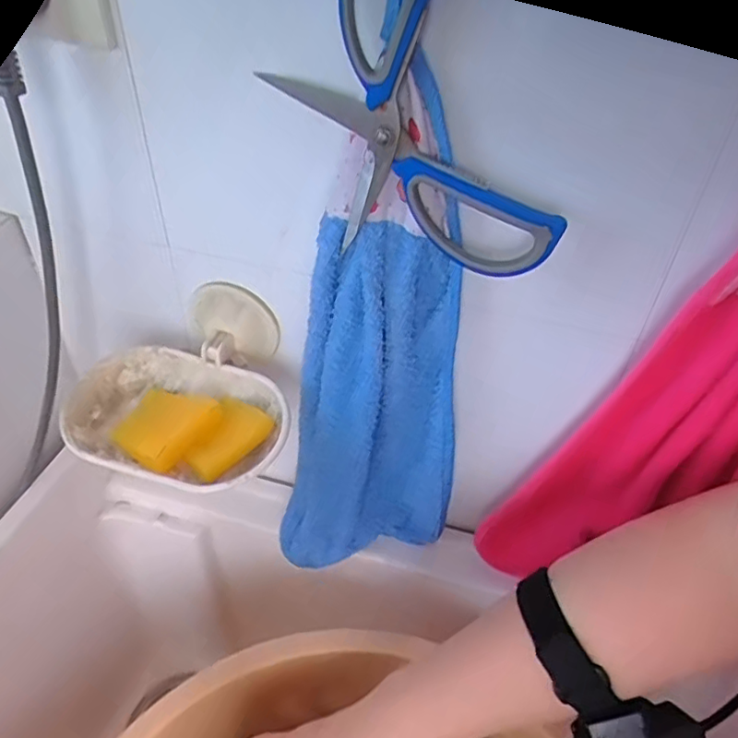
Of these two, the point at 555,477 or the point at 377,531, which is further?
the point at 377,531

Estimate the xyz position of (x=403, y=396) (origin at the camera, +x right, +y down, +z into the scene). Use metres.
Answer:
(0.023, 0.018, 0.408)

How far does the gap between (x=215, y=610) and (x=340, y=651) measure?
0.218 m

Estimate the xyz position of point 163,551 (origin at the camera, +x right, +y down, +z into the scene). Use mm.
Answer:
(-187, 166, 551)

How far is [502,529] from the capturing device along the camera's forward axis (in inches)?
17.67

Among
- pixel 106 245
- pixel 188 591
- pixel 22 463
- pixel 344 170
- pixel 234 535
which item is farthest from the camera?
pixel 188 591

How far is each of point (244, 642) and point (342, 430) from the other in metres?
0.346

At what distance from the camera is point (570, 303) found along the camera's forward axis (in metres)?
0.369

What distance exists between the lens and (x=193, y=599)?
59.5 cm

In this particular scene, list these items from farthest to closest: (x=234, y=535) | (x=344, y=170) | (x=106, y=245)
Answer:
(x=234, y=535) > (x=106, y=245) > (x=344, y=170)

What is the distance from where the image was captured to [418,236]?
323mm

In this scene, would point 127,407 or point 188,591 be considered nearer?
point 127,407

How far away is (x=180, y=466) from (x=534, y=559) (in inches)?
10.12

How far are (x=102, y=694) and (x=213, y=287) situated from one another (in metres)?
0.492

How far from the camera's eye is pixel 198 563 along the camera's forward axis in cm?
56.0

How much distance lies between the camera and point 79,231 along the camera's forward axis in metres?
0.416

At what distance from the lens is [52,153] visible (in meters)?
0.381

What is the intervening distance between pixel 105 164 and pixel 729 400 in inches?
15.38

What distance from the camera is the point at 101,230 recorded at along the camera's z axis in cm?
41.1

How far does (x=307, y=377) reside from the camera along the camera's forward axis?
406 millimetres

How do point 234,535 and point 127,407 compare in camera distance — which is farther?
point 234,535

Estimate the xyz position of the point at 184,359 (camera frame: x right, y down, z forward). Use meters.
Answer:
(-0.127, -0.007, 0.413)

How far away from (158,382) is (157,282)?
2.79 inches
